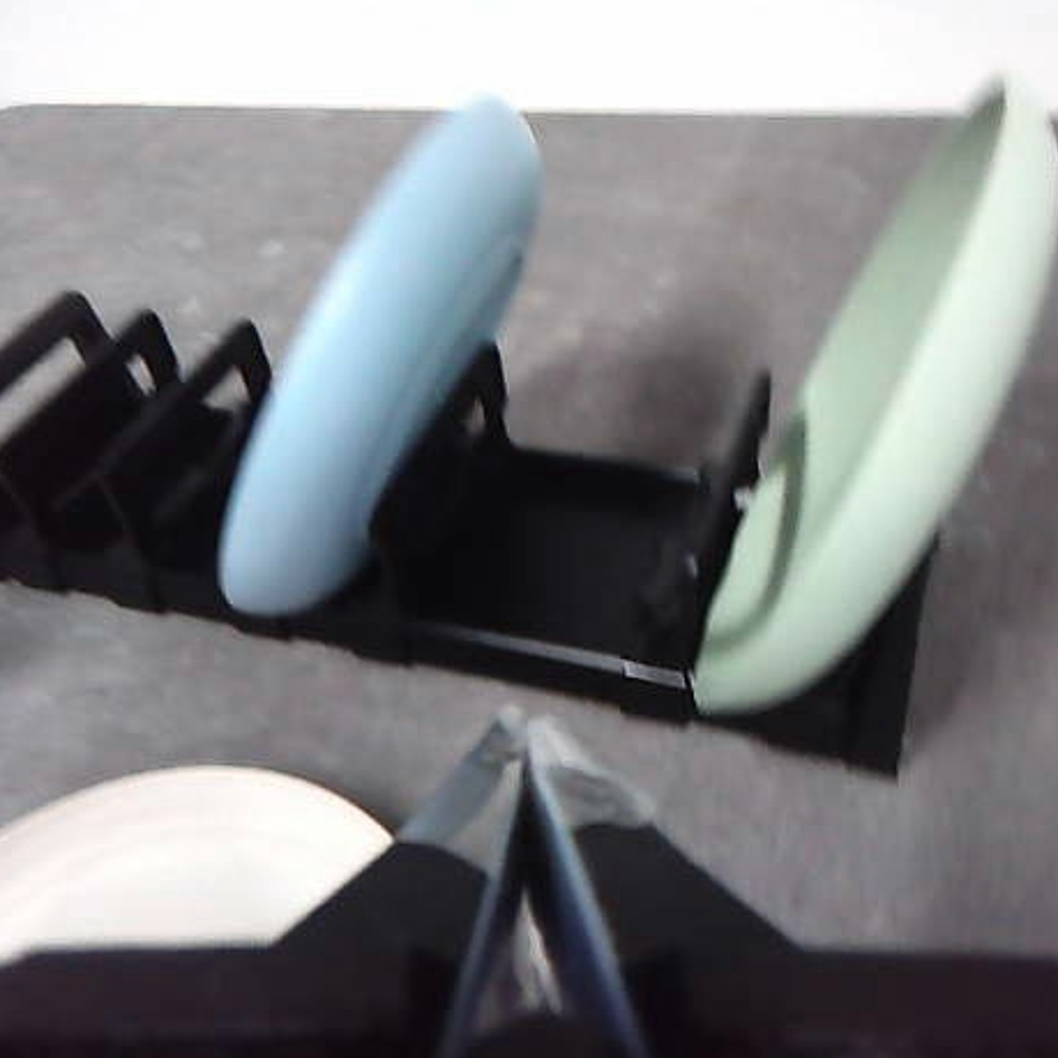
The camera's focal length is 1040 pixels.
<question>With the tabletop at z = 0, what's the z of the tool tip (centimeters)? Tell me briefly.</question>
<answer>I'd estimate 19.2 cm.</answer>
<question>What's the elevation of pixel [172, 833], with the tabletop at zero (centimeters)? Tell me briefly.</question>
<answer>It's 1.6 cm up.</answer>
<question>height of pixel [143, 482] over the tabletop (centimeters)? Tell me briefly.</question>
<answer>Its height is 5.3 cm.</answer>
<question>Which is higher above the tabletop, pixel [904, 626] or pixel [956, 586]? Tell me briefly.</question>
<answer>It's pixel [904, 626].</answer>
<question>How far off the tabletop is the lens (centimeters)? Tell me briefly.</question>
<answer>It's 30.3 cm up.</answer>
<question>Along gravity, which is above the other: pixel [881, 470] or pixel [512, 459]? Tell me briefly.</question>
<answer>Pixel [881, 470] is higher.</answer>
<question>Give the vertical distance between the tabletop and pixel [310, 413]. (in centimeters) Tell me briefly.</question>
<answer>It's 14.3 cm up.</answer>
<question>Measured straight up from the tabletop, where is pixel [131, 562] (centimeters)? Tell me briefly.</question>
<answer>Its height is 2.2 cm.</answer>
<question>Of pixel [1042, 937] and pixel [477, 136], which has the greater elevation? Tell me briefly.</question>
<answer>It's pixel [477, 136].</answer>
